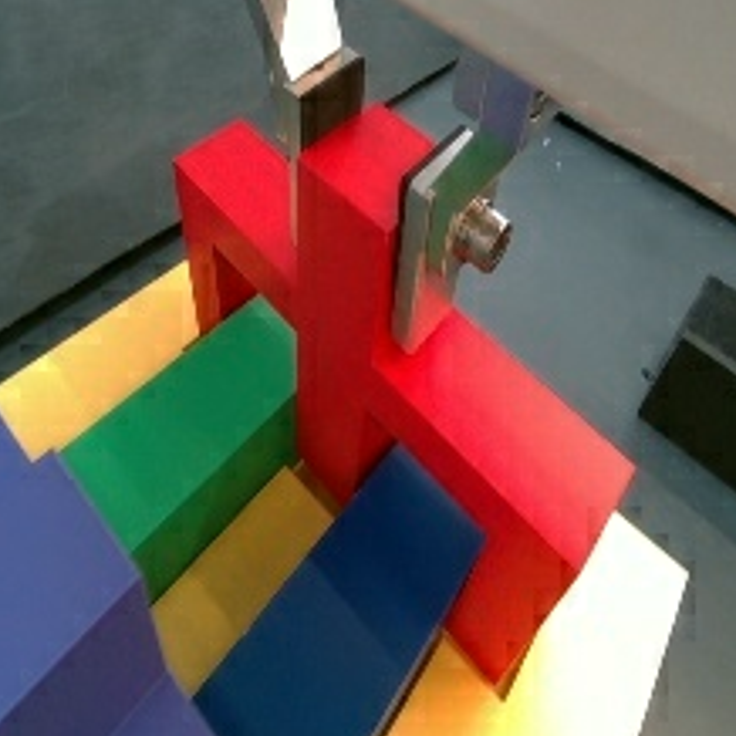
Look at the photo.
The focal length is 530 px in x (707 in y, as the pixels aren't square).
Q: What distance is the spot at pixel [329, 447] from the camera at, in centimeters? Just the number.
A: 18.2
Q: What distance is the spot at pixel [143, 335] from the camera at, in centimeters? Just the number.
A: 22.2
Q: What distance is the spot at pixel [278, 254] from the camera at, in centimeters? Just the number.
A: 16.1
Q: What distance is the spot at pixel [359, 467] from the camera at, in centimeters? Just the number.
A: 17.6
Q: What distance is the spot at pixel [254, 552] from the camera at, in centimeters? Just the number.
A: 17.9
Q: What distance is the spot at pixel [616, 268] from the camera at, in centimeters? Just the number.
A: 40.2
